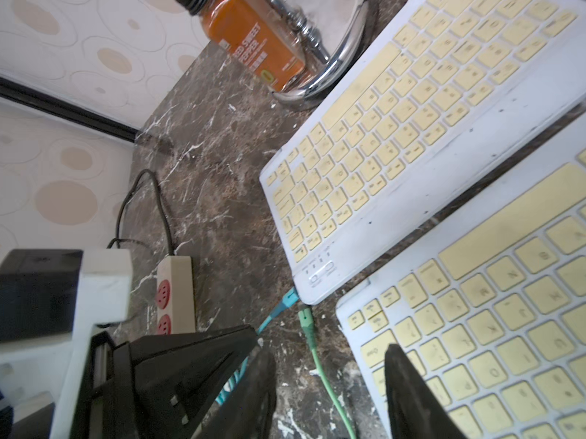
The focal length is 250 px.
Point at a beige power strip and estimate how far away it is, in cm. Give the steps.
Pixel: (175, 291)
Opposite edges: (156, 295), (193, 293)
Size in the image = sqrt((193 - 156)^2 + (295 - 293)^2) = 37 px
True size ≈ 5.2 cm
Distance = focal length * true size / size in the image = 250 * 5.2 / 37 = 35.1 cm
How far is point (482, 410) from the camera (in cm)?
13.3
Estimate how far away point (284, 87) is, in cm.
25.3
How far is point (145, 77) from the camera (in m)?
0.575
